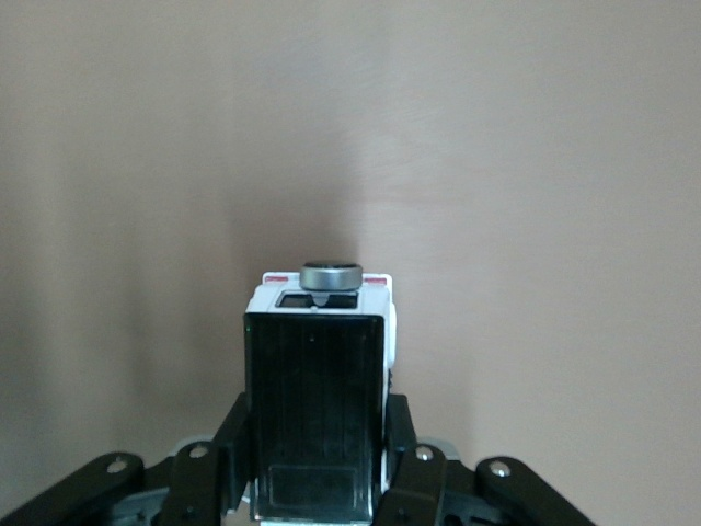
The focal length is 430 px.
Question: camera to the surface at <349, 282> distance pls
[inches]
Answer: About 5.5in.

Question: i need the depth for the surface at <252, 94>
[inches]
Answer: About 7.7in.

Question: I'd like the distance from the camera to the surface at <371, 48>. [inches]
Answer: About 7.7in.

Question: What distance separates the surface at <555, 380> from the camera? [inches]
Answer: About 8.7in.

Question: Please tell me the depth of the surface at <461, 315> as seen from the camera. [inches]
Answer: About 8.4in.

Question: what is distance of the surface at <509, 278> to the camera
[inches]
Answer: About 8.4in.

